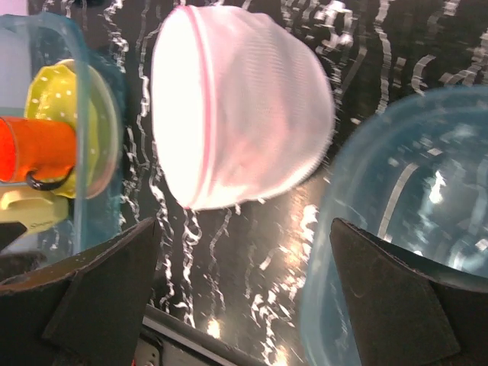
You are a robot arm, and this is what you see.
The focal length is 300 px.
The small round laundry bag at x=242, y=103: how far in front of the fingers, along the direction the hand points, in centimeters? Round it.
About 9cm along the axis.
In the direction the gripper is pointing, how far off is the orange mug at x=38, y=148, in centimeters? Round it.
Estimated 21cm.
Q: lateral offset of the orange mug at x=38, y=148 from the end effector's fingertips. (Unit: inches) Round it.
Probably 11in left.
